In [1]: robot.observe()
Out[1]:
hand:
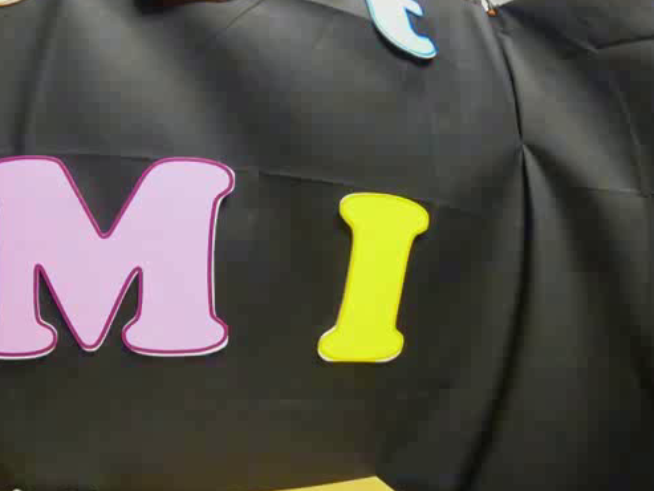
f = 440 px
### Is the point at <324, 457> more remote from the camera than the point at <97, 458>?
Yes.

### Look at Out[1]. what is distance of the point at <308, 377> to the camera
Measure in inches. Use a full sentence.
The distance from the camera to the point at <308, 377> is 25.6 in.

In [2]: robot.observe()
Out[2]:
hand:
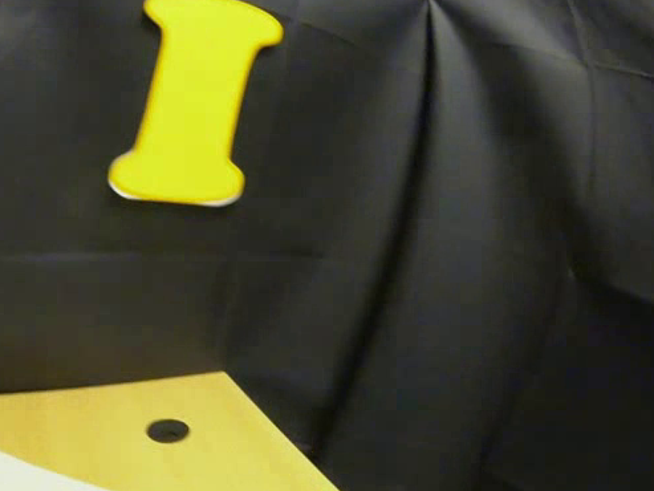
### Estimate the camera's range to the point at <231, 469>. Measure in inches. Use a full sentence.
The point at <231, 469> sits 15.0 in from the camera.

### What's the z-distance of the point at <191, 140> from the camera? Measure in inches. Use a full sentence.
Looking through the camera, the point at <191, 140> is about 18.4 in away.

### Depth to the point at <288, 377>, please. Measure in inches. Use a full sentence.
The distance from the camera to the point at <288, 377> comes out to 25.1 in.

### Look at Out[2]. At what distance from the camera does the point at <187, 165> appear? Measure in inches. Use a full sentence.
The estimated depth of the point at <187, 165> from the camera is 18.6 in.

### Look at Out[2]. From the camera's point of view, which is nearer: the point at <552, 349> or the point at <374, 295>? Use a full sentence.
The nearer to the camera, of the point at <552, 349> and the point at <374, 295>, is the point at <552, 349>.

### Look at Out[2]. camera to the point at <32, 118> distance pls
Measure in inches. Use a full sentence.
Measured from the camera, the point at <32, 118> is 13.6 in away.

